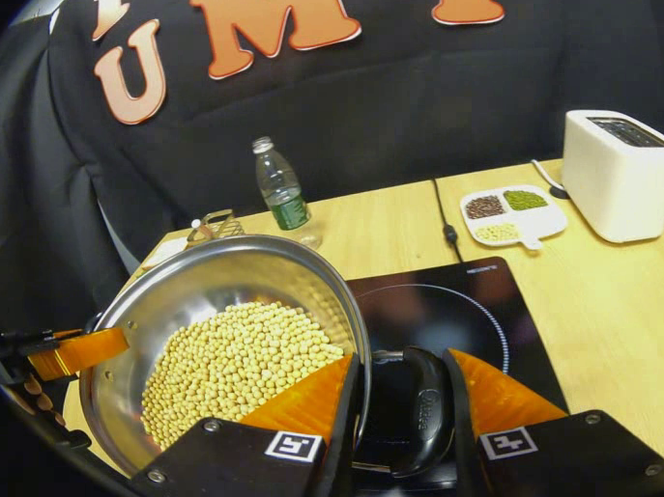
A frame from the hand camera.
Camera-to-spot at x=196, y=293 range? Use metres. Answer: 0.273
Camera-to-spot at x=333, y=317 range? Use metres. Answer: 0.212
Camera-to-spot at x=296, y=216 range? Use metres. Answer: 0.513
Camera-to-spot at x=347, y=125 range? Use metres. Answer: 0.673
